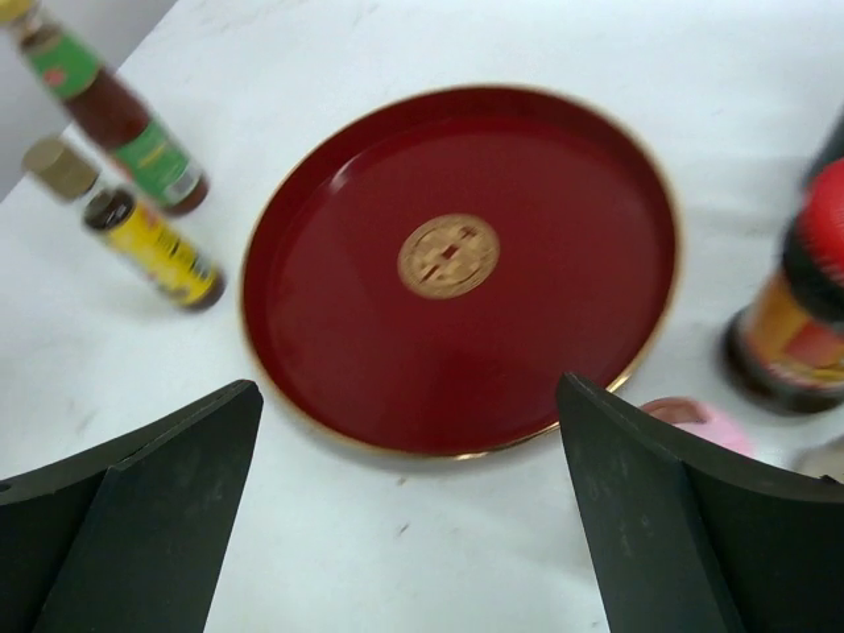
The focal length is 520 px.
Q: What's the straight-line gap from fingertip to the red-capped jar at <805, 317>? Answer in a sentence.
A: The Euclidean distance from the gripper fingertips to the red-capped jar at <805, 317> is 169 mm.
